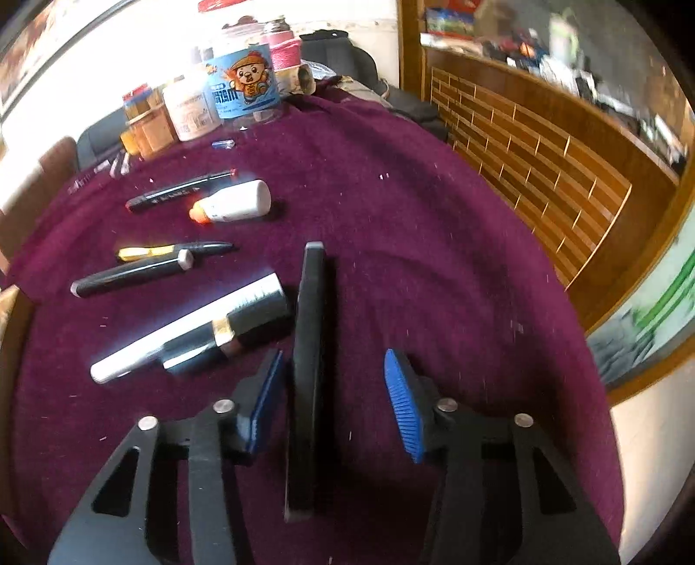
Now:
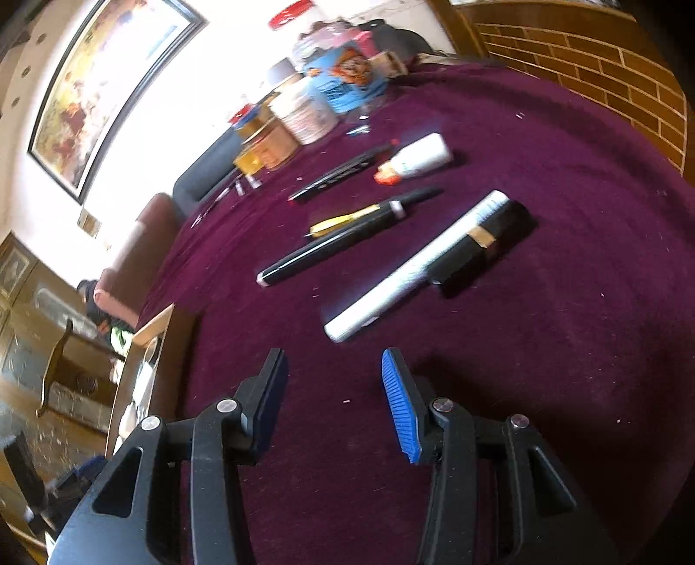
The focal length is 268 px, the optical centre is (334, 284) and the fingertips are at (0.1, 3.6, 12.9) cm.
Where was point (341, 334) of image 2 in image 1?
[102, 378]
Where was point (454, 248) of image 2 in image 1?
[193, 334]
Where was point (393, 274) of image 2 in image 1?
[147, 338]
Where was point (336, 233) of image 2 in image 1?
[129, 267]
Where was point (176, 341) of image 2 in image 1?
[16, 324]
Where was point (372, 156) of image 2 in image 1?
[206, 182]
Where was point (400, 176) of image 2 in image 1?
[208, 218]
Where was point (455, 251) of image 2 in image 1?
[193, 337]
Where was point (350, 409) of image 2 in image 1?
[106, 445]
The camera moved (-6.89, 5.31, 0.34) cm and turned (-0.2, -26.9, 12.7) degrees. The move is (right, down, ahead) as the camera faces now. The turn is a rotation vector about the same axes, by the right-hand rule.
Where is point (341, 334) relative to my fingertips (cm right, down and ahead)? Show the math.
Same point in image 1: (102, 378)
Lens distortion: too large to triangulate
Estimated depth ≈ 16.4 cm
Right of the camera = (x - centre x) * depth / focal length = (341 - 334) * 16.4 / 268 = 0.4 cm
Down from the camera = (y - centre y) * depth / focal length = (334 - 284) * 16.4 / 268 = 3.1 cm
From the fingertips = (right, down, depth) - fingertips = (0.4, 3.1, 16.4) - (0.1, 3.6, 12.9) = (0.3, -0.5, 3.5) cm
Would the fingertips close on that exact spot? no
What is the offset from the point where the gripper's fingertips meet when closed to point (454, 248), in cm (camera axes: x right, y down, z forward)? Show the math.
Same point in image 1: (193, 334)
Lens distortion: too large to triangulate
Estimated depth ≈ 13.7 cm
Right of the camera ≈ 6.7 cm
Down from the camera ≈ -2.0 cm
From the fingertips = (right, down, depth) - fingertips = (6.7, -2.0, 13.7) - (0.1, 3.6, 12.9) = (6.6, -5.6, 0.8) cm
Would the fingertips close on that exact spot? no
